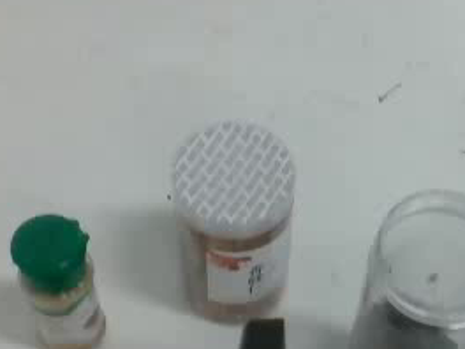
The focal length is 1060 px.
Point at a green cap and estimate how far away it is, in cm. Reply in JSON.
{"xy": [50, 244], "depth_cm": 53.4}
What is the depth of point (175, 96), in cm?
71.2
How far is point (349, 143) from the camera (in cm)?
70.4
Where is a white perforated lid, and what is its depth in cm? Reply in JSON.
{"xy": [233, 170], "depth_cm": 54.7}
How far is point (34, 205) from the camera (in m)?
0.661
